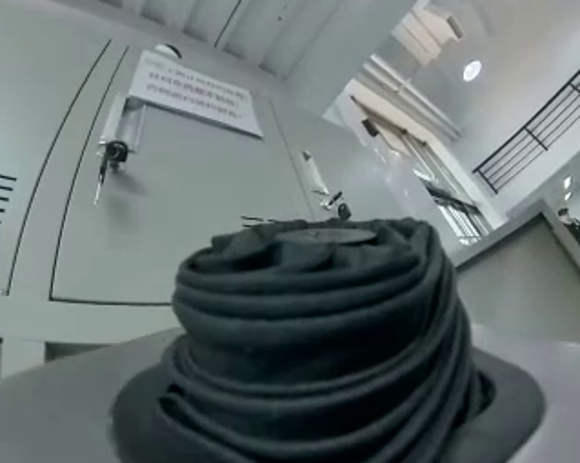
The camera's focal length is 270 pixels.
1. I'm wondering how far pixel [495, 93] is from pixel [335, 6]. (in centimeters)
537.3
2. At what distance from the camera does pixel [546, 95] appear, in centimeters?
351.6
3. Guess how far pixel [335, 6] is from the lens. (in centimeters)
120.7
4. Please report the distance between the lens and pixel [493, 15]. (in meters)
2.914
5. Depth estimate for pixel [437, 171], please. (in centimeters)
457.5
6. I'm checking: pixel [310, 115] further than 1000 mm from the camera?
no
